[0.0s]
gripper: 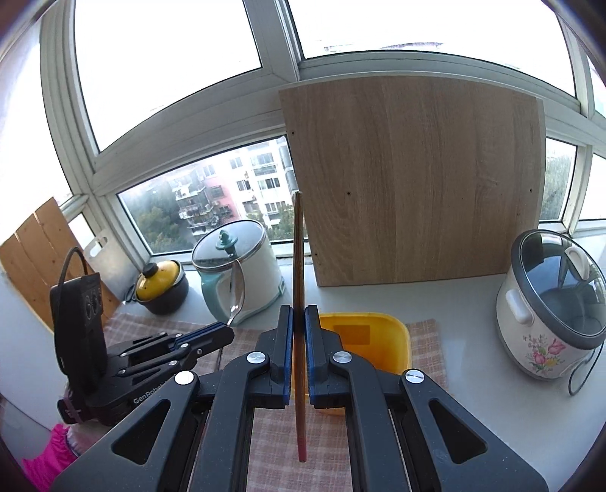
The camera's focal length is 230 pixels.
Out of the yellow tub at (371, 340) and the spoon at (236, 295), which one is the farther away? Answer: The spoon.
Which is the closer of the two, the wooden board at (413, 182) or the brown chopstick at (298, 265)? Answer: The brown chopstick.
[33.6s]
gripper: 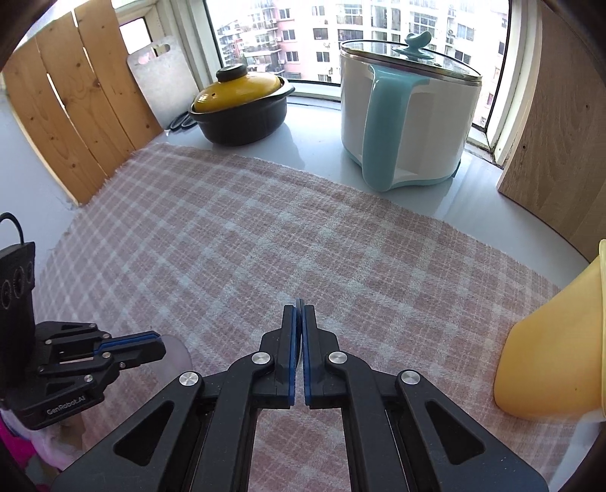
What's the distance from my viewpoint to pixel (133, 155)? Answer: 38.9 cm.
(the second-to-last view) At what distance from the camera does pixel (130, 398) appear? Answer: 9.5 cm.
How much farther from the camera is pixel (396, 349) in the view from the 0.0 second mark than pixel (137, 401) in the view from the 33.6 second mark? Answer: 10.5 cm.
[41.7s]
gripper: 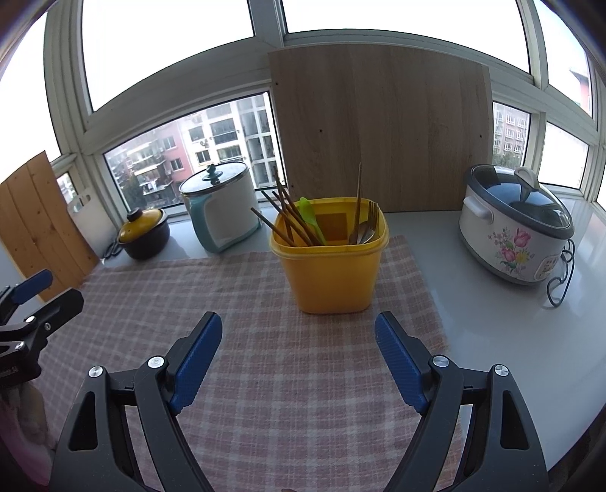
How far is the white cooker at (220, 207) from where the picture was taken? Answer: 45.0 cm.
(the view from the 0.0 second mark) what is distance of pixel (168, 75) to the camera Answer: 35.5 cm.
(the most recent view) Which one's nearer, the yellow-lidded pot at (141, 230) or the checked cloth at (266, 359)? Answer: The checked cloth.
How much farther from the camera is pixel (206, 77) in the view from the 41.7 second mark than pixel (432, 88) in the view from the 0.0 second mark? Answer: 13.8 cm.
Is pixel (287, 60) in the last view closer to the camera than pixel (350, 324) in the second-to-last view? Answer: No.
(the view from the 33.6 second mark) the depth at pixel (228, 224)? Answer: 24.7 cm.
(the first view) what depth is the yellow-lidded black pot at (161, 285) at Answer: 50.7 cm.
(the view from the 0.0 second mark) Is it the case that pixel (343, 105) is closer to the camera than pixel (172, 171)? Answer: Yes.
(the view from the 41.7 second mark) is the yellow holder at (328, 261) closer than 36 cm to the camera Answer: Yes.
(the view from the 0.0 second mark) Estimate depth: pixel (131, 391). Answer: 9.8 cm.
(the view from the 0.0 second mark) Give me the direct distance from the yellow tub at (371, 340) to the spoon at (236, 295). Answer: 26.1 cm.
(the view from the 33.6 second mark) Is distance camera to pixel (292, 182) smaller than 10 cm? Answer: No.
